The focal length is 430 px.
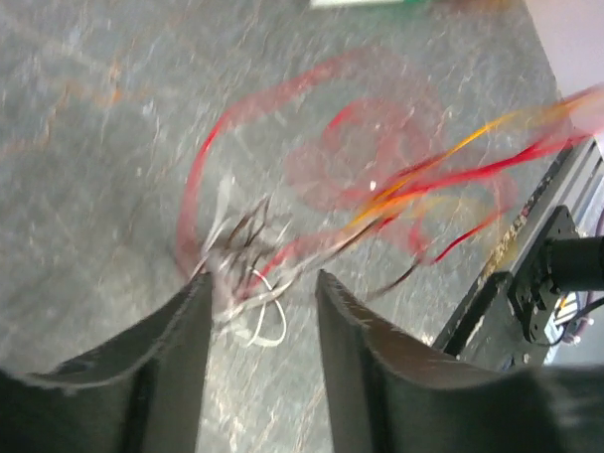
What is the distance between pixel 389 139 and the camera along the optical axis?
15.44 inches

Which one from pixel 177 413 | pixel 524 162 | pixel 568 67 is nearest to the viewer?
pixel 177 413

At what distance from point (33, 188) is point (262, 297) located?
0.493ft

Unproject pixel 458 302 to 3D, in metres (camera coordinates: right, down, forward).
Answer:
(0.151, 0.074, 0.426)

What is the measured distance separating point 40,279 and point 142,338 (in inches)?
5.95

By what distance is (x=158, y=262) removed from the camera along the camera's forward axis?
0.24 meters

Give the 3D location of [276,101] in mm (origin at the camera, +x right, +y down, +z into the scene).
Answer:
(-19, -92, 315)

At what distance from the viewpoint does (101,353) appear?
7.9 centimetres

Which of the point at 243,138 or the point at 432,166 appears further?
the point at 432,166

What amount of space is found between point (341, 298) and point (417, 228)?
300 millimetres

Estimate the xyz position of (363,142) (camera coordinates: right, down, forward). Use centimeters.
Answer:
(5.1, -7.1, 36.9)

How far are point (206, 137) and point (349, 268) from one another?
0.488 ft

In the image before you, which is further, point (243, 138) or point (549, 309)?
point (549, 309)

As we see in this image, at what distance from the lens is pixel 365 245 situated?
35.3 cm

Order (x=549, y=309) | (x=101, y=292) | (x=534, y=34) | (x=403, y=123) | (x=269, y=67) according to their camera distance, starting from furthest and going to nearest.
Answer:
(x=534, y=34) > (x=549, y=309) > (x=403, y=123) > (x=269, y=67) > (x=101, y=292)

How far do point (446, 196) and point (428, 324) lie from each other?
5.10 inches

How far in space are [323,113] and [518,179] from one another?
318 millimetres

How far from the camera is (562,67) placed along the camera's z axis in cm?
68.2

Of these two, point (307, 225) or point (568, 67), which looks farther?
point (568, 67)

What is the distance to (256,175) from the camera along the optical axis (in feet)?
0.97

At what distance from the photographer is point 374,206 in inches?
14.44

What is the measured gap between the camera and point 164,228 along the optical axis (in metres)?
0.25

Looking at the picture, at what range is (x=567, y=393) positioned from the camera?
0.03m
